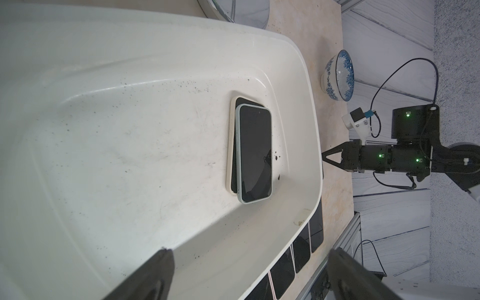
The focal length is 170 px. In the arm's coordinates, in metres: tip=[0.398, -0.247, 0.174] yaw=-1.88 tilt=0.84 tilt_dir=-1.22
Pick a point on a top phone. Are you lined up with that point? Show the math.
Top phone: at (254, 153)
Spot straight below the gripper: (163, 201)
Gap right in the picture ≈ 0.134 m
Gap up in the picture ≈ 0.055 m
Picture right, in the arm's axes = (cos(yaw), sin(yaw)) = (cos(-1.88), sin(-1.88)) = (-0.304, -0.953)
Picture up, in the arm's axes = (-sin(yaw), cos(yaw)) = (0.953, -0.304)
Move = gap right × picture right + gap up × picture up = 0.134 × (-0.304, -0.953) + 0.055 × (0.953, -0.304) = (0.012, -0.144) m
Target = tip + move = (0.398, -0.247) + (0.012, -0.144) = (0.410, -0.391) m
Length of the move = √(0.012² + (-0.144)²) = 0.144 m
Lined up (within 0.02 m)? 0.144 ≥ 0.02, so no
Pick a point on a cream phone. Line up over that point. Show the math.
Cream phone: at (232, 145)
Spot straight below the gripper: (163, 201)
Gap right in the picture ≈ 0.097 m
Gap up in the picture ≈ 0.067 m
Picture right, in the arm's axes = (cos(yaw), sin(yaw)) = (cos(-1.88), sin(-1.88)) = (-0.304, -0.953)
Picture up, in the arm's axes = (-sin(yaw), cos(yaw)) = (0.953, -0.304)
Move = gap right × picture right + gap up × picture up = 0.097 × (-0.304, -0.953) + 0.067 × (0.953, -0.304) = (0.034, -0.113) m
Target = tip + move = (0.398, -0.247) + (0.034, -0.113) = (0.432, -0.360) m
Length of the move = √(0.034² + (-0.113)²) = 0.118 m
Lined up already (within 0.02 m)? 0.118 ≥ 0.02, so no
